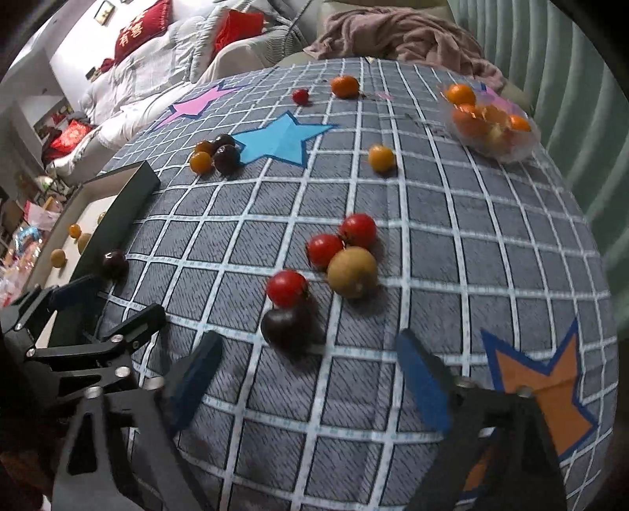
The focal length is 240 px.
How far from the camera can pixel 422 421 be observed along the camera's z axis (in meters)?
0.093

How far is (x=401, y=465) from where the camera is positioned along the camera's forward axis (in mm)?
83

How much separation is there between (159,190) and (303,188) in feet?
0.553

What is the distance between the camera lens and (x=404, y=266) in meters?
0.136

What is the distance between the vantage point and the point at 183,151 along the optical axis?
260mm

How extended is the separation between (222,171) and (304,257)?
0.418 ft

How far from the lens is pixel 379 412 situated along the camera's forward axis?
0.100 metres

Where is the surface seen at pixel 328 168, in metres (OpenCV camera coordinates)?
(0.017, -0.084, 0.190)

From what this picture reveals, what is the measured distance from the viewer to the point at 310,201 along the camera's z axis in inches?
6.84

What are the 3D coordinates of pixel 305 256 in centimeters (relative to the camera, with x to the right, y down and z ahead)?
(-0.2, -0.8, 15.1)

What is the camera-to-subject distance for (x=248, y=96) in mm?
331

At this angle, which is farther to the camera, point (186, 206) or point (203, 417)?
point (186, 206)

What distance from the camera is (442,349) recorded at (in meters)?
0.110

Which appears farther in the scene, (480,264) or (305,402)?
(480,264)

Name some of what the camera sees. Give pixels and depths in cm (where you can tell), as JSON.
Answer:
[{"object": "tan fruit", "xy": [352, 271], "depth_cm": 11.7}, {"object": "red tomato", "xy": [287, 288], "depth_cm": 12.2}, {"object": "checked cloth", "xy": [452, 252], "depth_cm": 13.6}, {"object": "clear bowl", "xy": [491, 127]}]

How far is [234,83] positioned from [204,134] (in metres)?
0.271

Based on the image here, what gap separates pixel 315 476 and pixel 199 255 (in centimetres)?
16.1
